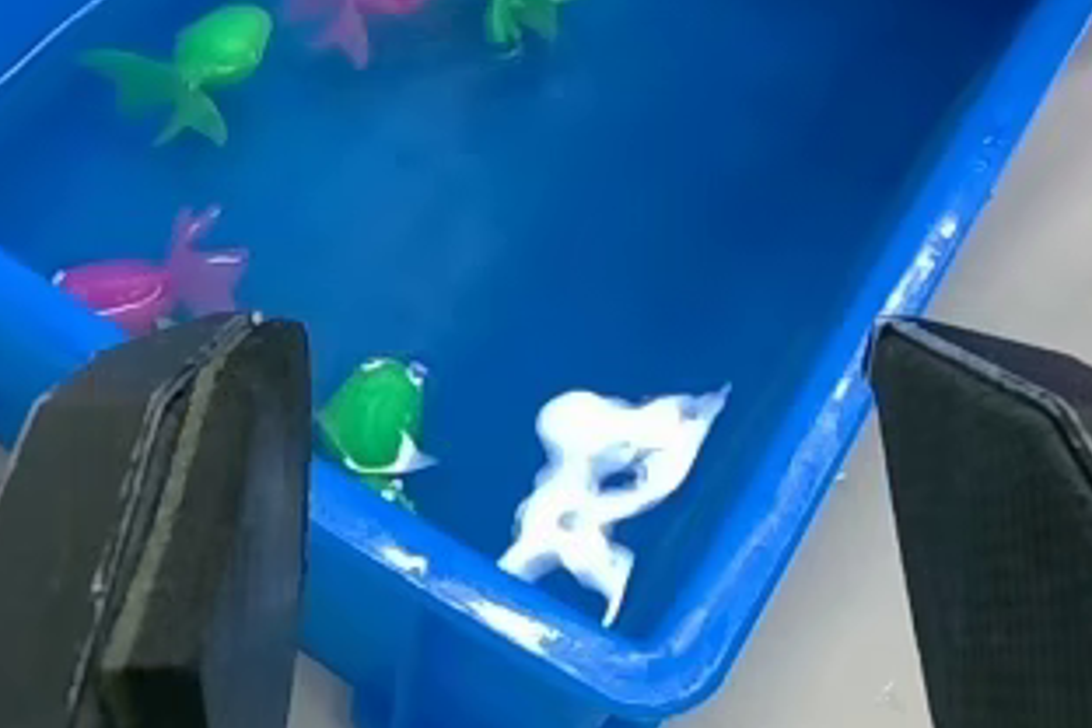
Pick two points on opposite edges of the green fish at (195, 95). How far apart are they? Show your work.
Physical size: about 2.1 cm
Edges: (177, 40), (212, 142)
Size in pixels = sqrt((212 - 177)^2 + (142 - 40)^2) = 108 px
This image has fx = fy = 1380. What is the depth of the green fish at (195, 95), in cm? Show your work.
Depth = focal length * physical size / size in pixels = 1380 * 2.1 / 108 = 26.8 cm
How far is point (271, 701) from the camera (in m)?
0.075
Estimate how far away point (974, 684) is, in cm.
8.0
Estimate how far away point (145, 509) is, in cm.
6.5
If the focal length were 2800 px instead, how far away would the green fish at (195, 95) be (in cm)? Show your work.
Depth = focal length * physical size / size in pixels = 2800 * 2.1 / 108 = 54.4 cm
